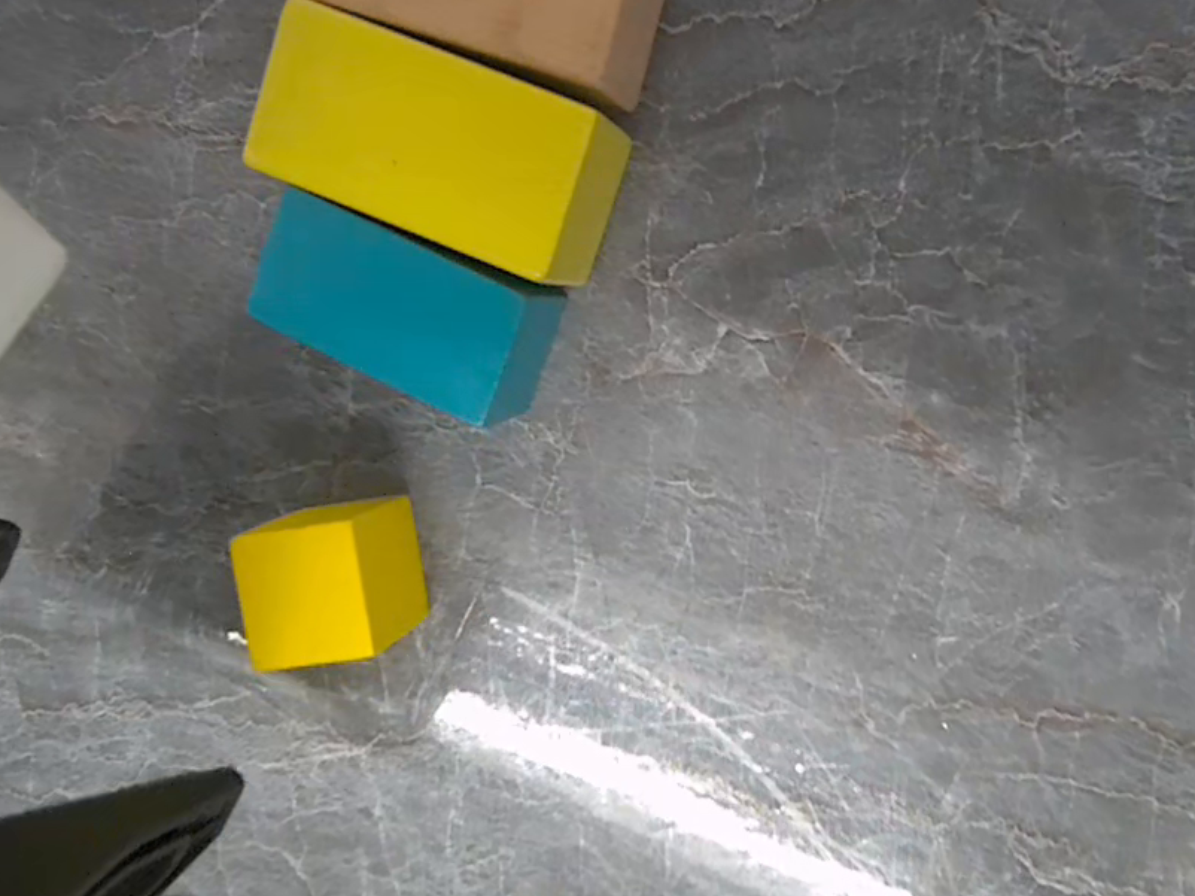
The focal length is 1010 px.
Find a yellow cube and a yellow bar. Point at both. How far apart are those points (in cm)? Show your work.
Yellow cube: pixel (327, 568), depth ≈ 19.2 cm
Yellow bar: pixel (426, 140), depth ≈ 17.7 cm
Difference across the image ≈ 7.6 cm
Depth difference = 19.2 − 17.7 = 1.5 cm
Distance = √(difference across the image² + depth difference²) = √(7.6² + 1.5²) = 7.7 cm
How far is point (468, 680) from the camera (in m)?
0.21
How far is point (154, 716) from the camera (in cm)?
22.5
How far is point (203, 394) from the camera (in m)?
0.22
